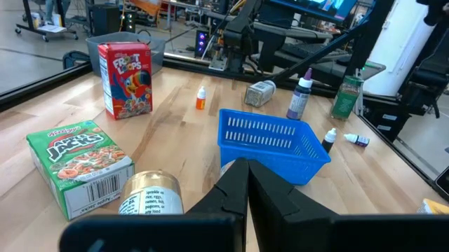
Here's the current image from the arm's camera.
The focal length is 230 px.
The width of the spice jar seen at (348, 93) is 5.0 centimeters.
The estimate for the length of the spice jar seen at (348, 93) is 12.0 centimeters.
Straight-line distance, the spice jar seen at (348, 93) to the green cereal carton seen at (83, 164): 60.4 centimeters.
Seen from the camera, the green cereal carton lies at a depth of 25.8 centimeters.
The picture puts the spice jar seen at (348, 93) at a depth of 59.3 centimeters.
